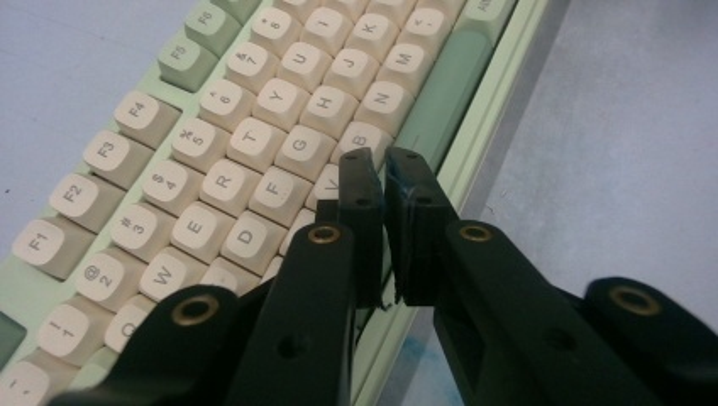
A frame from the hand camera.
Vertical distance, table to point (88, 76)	0.0 cm.
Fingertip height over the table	4.3 cm.
